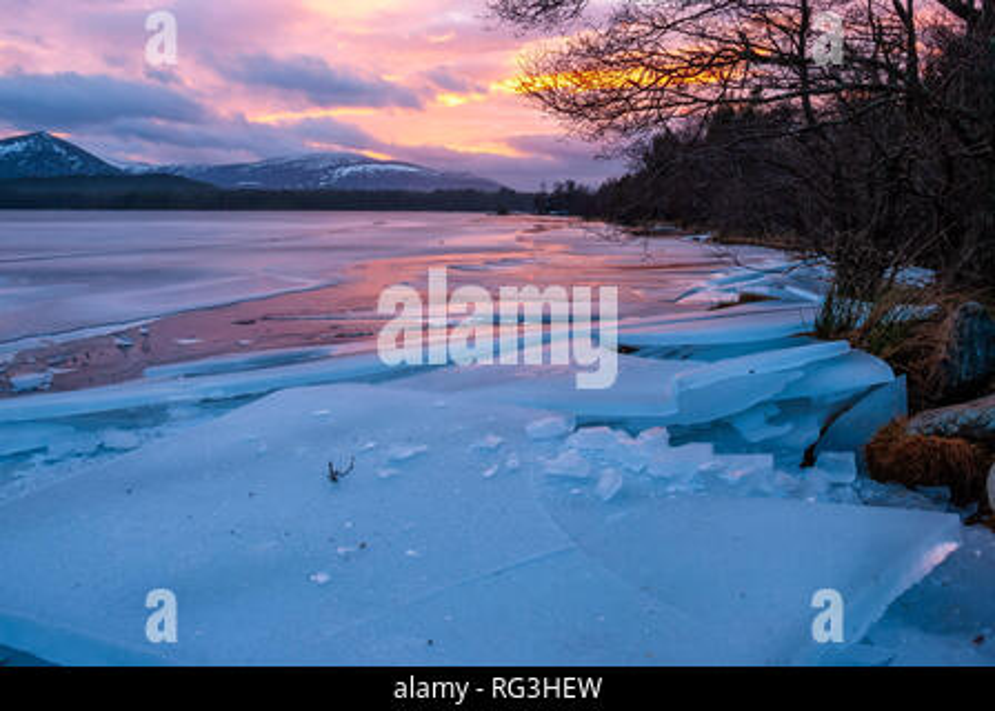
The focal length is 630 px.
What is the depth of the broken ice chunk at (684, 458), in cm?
262.1
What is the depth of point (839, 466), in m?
2.888
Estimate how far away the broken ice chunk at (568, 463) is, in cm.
255.1
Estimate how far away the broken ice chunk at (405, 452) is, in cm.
269.5
